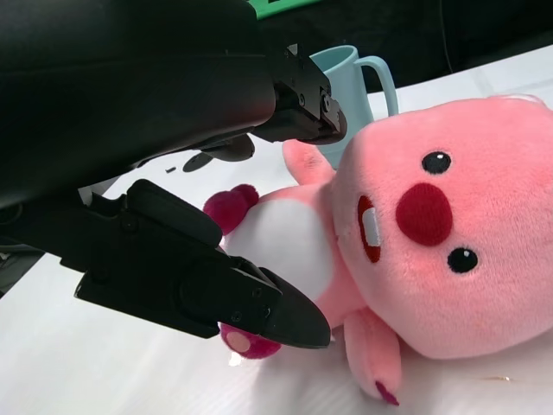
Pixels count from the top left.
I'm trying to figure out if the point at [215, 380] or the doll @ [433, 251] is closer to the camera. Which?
The doll @ [433, 251]
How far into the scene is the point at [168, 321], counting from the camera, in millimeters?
90 mm
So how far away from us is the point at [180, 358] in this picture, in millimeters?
240 mm
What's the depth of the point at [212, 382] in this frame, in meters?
0.214 m
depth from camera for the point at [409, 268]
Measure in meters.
0.132 m
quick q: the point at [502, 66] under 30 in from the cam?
Yes
